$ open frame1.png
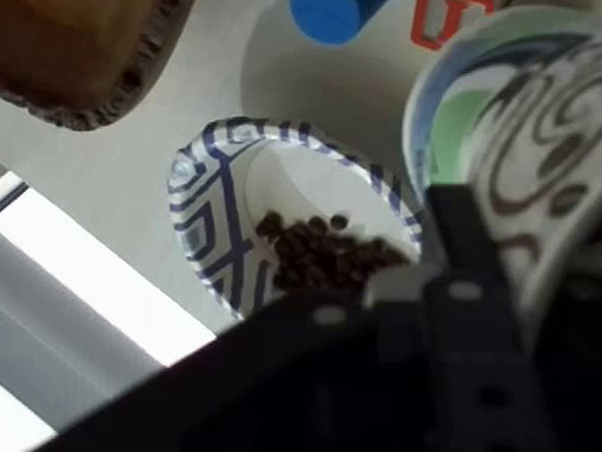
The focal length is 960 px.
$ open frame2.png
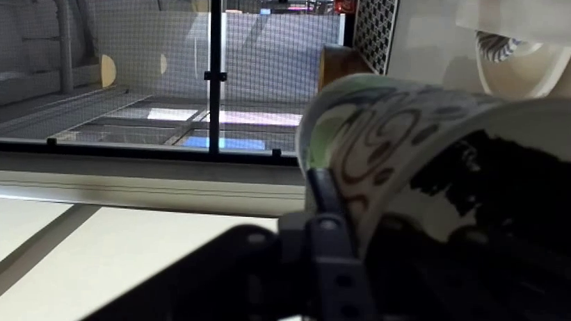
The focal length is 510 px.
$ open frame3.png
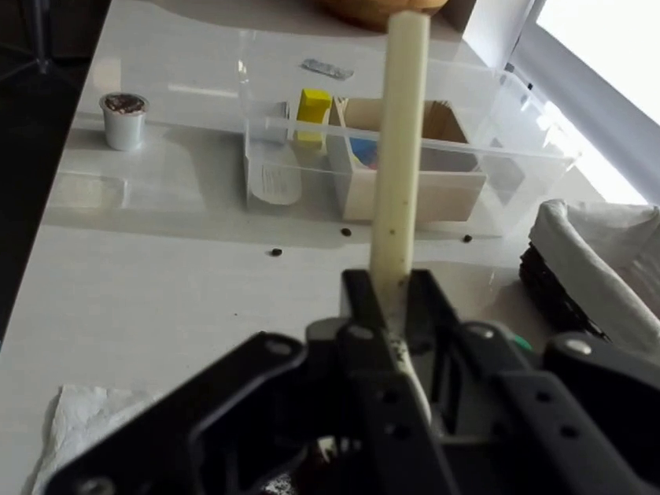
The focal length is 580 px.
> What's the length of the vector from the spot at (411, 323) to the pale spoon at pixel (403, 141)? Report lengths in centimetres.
I get 4.9 centimetres.
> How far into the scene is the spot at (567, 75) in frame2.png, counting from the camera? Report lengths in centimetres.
The depth is 40.8 centimetres.
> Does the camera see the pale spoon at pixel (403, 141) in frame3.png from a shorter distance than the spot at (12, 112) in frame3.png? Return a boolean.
true
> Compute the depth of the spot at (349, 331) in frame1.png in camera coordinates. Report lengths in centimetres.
It's about 11.9 centimetres away.
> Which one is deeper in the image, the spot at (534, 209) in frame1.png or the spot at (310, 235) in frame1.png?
The spot at (310, 235) in frame1.png, by depth.
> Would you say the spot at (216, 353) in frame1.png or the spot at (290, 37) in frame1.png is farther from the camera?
Probably the spot at (290, 37) in frame1.png.
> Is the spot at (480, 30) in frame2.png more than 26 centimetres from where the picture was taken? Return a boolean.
true
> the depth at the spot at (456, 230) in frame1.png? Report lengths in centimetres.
Its depth is about 15.0 centimetres.
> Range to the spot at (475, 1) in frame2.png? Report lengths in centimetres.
About 51.2 centimetres.
